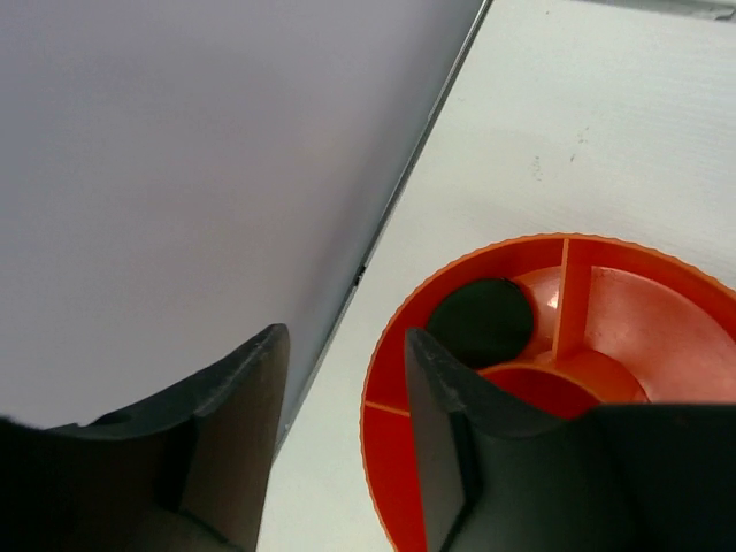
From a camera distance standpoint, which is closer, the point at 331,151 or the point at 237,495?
the point at 237,495

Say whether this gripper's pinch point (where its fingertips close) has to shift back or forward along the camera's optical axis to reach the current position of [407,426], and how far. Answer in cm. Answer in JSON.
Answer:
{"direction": "forward", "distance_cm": 5.0}

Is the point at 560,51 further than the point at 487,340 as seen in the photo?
Yes

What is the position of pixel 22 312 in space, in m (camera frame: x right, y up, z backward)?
(-0.141, -0.012, -0.184)

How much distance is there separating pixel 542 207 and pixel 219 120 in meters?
0.17

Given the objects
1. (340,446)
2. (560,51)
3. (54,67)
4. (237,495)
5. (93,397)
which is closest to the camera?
(237,495)

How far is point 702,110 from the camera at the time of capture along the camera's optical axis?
0.21 m

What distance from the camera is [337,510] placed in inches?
12.06

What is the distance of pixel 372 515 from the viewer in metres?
0.29

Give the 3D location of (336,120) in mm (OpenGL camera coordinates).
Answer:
(-16, 97, -267)

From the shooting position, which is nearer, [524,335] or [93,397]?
[524,335]

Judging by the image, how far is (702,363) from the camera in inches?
6.99

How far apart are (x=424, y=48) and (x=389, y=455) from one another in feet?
0.83

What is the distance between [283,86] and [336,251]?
0.405 ft

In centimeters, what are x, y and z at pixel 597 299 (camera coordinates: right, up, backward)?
(10.2, -0.7, -19.4)

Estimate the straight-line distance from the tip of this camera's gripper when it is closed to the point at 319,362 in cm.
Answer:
18.8

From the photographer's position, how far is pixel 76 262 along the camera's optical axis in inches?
7.54

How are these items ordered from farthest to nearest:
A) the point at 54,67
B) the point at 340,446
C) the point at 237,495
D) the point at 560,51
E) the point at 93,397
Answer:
the point at 340,446 > the point at 560,51 > the point at 93,397 > the point at 54,67 > the point at 237,495

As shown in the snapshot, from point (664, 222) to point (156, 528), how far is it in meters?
0.24

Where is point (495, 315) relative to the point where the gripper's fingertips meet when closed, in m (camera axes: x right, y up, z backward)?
(0.065, 0.002, -0.053)

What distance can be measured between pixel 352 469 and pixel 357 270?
0.452 feet

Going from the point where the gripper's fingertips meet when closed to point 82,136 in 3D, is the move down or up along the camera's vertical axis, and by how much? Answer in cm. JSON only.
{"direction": "up", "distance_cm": 7.3}

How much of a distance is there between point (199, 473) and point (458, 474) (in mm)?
41

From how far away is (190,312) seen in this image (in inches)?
9.87

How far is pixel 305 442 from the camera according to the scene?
327 millimetres

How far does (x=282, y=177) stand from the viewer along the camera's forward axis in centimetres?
25.6

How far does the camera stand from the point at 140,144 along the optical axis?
189 mm
